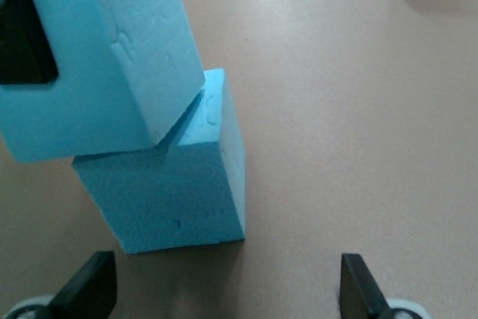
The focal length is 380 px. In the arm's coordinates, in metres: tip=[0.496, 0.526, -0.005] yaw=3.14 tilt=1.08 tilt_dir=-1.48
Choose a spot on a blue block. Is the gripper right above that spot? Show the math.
Blue block: pixel (108, 3)
Going straight down, the gripper lands at: (235, 272)
Gap right in the picture ≈ -0.015 m
Gap up in the picture ≈ 0.018 m
Picture right, in the arm's axes = (cos(yaw), sin(yaw)) = (cos(3.14), sin(3.14)) = (-1.000, 0.002)
Picture up, in the arm's axes = (-sin(yaw), cos(yaw)) = (-0.002, -1.000)
Move = gap right × picture right + gap up × picture up = -0.015 × (-1.000, 0.002) + 0.018 × (-0.002, -1.000) = (0.015, -0.018) m
Goal = tip + move = (0.496, 0.526) + (0.015, -0.018) = (0.511, 0.508) m
Length of the move = √(0.015² + (-0.018)²) = 0.023 m
Lined up (within 0.02 m)? 0.023 ≥ 0.02, so no
